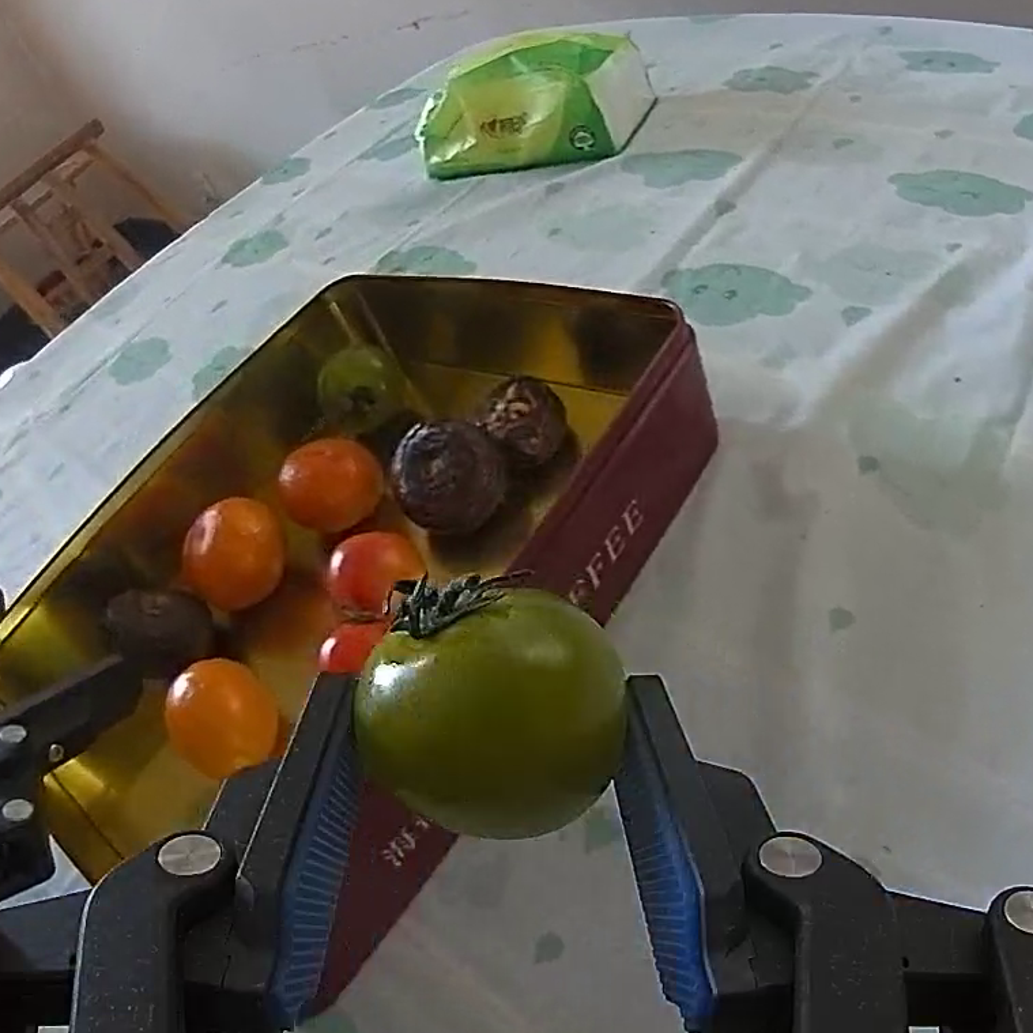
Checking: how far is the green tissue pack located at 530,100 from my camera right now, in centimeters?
I'd estimate 46.2 cm.
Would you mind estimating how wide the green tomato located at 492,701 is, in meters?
About 0.035 m.
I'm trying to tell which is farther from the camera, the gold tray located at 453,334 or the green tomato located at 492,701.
Probably the gold tray.
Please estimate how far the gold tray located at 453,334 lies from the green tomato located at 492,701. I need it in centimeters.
roughly 25.1 cm
